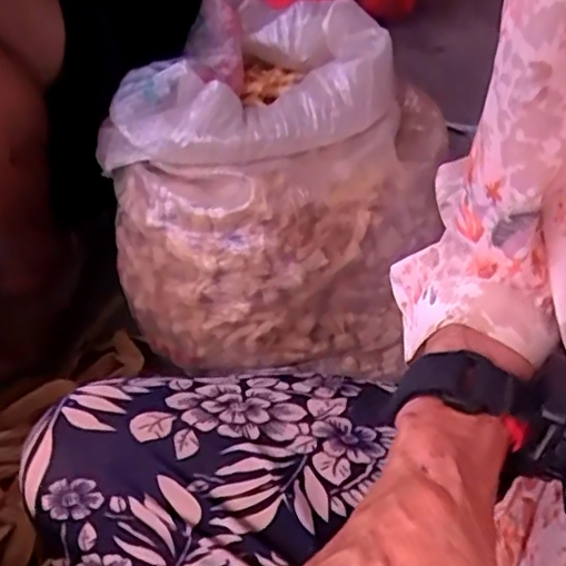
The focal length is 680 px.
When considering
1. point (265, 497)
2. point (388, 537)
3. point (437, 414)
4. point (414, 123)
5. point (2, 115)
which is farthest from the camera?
point (414, 123)

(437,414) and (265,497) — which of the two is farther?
(265,497)

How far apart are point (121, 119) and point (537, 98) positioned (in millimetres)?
528

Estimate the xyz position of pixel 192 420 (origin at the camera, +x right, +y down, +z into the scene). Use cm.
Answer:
(-4.6, 7.1, 35.0)

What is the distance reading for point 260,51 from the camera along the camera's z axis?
32.58 inches

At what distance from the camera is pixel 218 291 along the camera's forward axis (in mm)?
675

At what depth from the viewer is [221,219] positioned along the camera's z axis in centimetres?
63.3

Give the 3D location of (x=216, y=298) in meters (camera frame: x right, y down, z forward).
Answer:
(-0.066, 0.015, 0.680)

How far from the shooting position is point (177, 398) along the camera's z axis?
1.183ft

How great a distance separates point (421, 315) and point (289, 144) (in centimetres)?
37.8

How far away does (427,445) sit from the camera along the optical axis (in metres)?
0.226

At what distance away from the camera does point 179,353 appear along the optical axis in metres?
0.746

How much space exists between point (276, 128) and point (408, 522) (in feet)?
1.639

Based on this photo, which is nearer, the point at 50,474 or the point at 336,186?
the point at 50,474

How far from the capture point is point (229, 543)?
0.336 m

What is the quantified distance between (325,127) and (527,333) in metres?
0.431

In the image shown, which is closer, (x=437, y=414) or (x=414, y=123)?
(x=437, y=414)

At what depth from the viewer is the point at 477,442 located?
23.7 cm

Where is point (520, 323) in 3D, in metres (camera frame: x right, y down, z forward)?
(0.099, 0.017, 0.281)

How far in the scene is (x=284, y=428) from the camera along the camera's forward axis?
0.349 metres

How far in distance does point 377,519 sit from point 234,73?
666 mm

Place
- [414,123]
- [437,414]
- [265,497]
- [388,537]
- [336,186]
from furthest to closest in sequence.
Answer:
[414,123] > [336,186] > [265,497] > [437,414] > [388,537]

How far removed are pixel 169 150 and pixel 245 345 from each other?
0.680 ft
